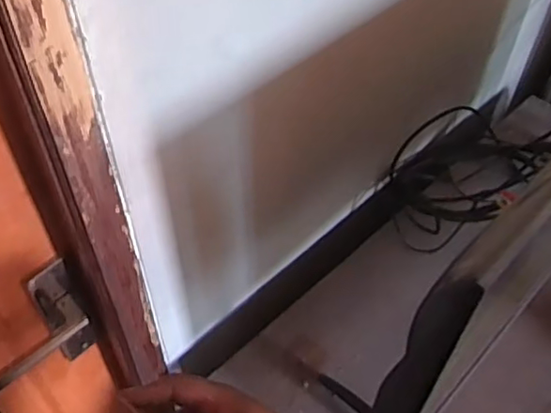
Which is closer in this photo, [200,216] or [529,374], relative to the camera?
[200,216]

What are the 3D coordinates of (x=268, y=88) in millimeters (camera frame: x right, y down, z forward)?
(-11, -184, 874)

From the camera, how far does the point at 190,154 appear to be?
0.575 meters

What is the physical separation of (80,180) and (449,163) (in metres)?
0.720

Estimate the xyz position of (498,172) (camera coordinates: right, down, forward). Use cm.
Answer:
(38.8, -6.5, 103.3)

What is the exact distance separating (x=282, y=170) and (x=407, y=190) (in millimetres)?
211

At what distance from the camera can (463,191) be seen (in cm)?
101.1

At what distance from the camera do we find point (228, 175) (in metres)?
0.647

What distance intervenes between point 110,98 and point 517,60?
96.8cm

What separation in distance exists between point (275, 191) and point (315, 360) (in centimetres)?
25.4

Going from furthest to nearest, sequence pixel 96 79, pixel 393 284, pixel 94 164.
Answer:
1. pixel 393 284
2. pixel 94 164
3. pixel 96 79

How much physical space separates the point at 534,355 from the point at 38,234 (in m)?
0.670

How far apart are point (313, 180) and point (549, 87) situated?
62.3 cm

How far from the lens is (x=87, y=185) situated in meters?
0.498

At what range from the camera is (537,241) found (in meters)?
0.900

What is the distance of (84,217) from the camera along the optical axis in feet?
1.726

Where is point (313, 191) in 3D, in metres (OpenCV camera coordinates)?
(0.059, -0.029, 0.946)

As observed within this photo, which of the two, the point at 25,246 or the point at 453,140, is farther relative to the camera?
the point at 453,140

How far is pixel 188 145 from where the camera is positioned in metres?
0.564

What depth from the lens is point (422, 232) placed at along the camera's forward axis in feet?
3.018

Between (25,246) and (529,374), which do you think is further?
(529,374)

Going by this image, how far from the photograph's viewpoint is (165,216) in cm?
61.0

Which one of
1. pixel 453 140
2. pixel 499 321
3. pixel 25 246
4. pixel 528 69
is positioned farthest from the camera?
pixel 528 69
